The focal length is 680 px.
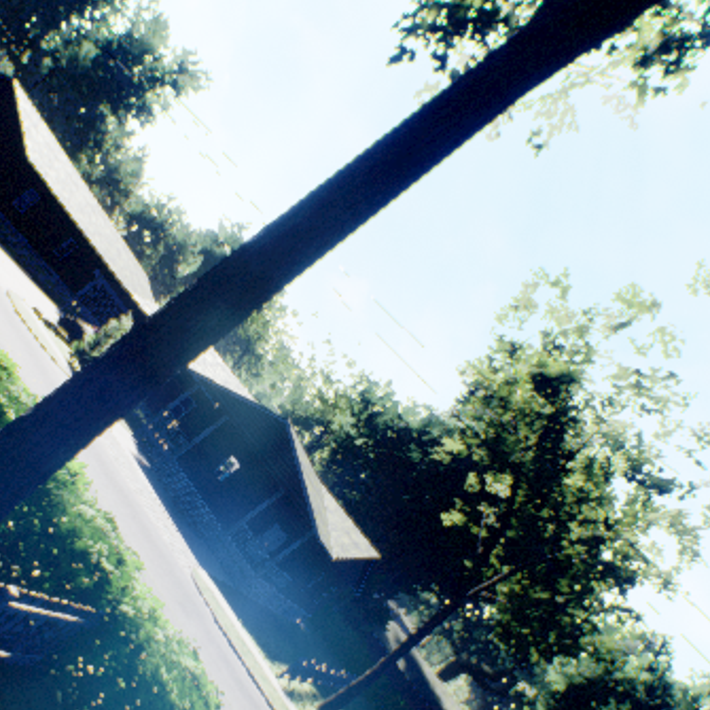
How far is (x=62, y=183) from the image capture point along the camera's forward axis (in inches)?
1754

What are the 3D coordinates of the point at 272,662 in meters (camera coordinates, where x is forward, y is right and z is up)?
(24.59, -3.15, -11.90)

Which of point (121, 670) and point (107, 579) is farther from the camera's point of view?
point (107, 579)

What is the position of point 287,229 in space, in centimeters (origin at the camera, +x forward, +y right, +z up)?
(634, -65, 108)

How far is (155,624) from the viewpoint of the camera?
324 inches

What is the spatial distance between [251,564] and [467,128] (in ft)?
94.7

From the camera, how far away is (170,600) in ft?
56.8

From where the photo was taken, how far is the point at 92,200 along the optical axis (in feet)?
168

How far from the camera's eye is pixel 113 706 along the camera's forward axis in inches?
301

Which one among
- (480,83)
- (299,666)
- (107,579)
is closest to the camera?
(480,83)

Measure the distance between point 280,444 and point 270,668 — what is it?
1187 cm

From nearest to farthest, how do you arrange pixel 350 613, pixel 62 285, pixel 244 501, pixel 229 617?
pixel 229 617 → pixel 244 501 → pixel 62 285 → pixel 350 613

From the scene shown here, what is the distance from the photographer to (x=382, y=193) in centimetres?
657

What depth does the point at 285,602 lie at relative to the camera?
121 feet

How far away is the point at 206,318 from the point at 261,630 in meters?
25.1

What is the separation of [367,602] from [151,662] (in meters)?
54.3

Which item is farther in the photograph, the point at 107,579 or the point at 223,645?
the point at 223,645

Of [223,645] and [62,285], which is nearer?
[223,645]

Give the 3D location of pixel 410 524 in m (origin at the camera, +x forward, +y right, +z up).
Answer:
(54.51, 4.25, -13.80)

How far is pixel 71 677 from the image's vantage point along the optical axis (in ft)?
25.7

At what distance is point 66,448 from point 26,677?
415 cm

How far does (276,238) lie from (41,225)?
143 ft

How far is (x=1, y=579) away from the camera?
888 cm
